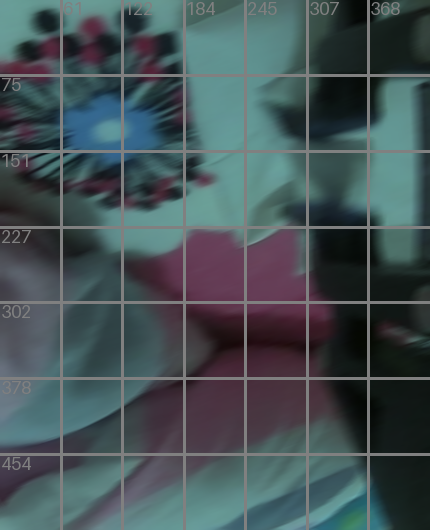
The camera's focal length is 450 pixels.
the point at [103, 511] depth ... 30cm
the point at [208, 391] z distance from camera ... 35cm
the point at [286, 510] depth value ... 38cm
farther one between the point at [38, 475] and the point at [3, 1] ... the point at [38, 475]
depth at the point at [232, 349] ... 40cm
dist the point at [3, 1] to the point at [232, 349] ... 32cm
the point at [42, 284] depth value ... 22cm
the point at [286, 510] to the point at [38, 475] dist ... 22cm
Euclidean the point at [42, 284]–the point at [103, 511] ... 19cm
